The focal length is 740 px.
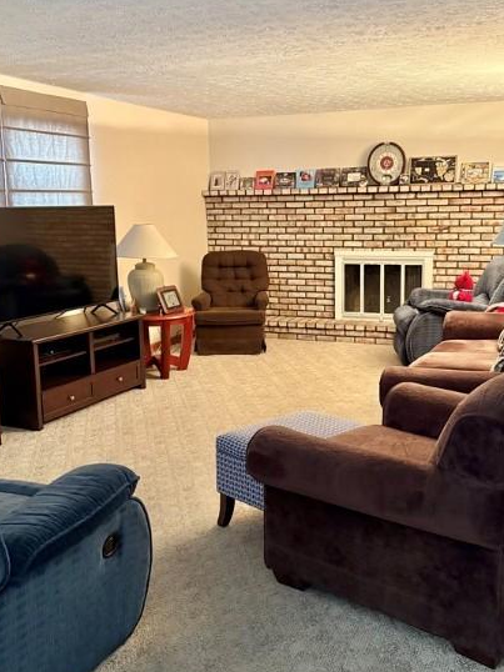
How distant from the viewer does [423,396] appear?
2973 mm

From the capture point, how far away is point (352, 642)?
232 cm

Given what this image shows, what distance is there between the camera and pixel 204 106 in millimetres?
6543

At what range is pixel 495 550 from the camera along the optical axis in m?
2.06

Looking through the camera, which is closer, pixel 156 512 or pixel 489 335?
pixel 156 512

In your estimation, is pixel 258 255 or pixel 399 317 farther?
pixel 258 255

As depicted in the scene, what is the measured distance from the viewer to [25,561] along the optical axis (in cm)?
186

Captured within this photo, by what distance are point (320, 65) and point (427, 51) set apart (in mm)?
709

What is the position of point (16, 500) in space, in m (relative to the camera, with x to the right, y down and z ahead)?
(-0.71, 0.50, 2.31)

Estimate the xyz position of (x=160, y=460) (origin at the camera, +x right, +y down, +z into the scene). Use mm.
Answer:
(-485, 664, 4010)

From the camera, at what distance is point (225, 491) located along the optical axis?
123 inches

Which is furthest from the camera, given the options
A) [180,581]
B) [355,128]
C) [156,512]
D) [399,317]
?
[355,128]

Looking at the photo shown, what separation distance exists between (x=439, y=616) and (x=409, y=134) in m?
5.40

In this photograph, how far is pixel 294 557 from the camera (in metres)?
2.59

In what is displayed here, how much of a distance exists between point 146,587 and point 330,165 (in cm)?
543

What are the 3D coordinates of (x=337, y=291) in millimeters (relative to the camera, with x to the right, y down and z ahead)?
(846, -442, 7353)

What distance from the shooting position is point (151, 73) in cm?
488

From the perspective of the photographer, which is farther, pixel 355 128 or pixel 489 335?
pixel 355 128

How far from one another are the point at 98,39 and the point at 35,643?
3.07 m

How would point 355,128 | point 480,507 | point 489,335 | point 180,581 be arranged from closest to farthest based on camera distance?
point 480,507
point 180,581
point 489,335
point 355,128

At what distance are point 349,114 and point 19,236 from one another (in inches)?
143

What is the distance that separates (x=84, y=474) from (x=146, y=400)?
3.06m

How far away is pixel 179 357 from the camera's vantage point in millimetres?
6257
